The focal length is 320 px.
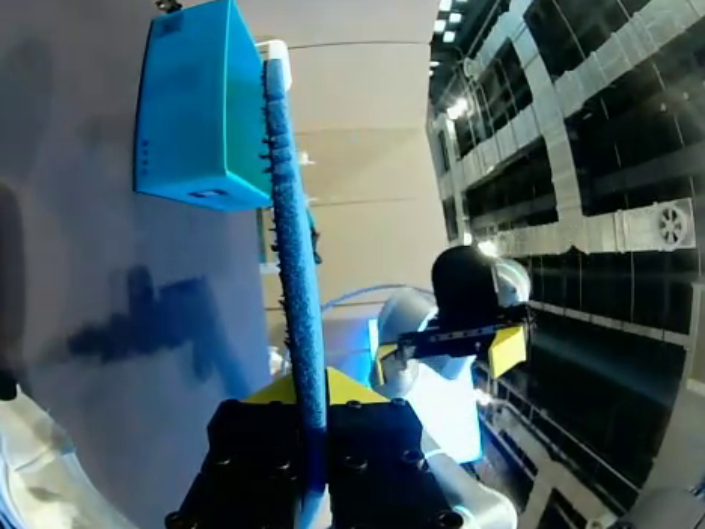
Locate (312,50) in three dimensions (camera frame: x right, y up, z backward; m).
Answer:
(-0.268, 1.630, -2.025)

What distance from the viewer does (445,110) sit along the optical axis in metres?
6.340

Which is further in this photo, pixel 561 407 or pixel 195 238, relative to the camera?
pixel 561 407

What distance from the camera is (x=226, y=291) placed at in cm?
70.3

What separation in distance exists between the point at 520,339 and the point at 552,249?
16.882ft

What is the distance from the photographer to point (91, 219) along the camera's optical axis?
0.853 feet

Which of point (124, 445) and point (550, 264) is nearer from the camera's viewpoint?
point (124, 445)

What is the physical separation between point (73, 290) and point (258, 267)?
2.545ft

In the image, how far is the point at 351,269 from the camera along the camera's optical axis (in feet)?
8.046

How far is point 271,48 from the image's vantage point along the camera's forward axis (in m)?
1.870

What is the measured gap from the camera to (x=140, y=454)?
0.291m

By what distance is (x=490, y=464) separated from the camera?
5.188 metres

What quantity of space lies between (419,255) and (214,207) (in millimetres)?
2026

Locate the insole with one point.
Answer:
(294, 256)

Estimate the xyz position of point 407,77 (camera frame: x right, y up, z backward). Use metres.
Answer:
(0.485, 1.508, -2.257)

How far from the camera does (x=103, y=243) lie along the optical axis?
0.925ft

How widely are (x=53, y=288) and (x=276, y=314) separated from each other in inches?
86.75
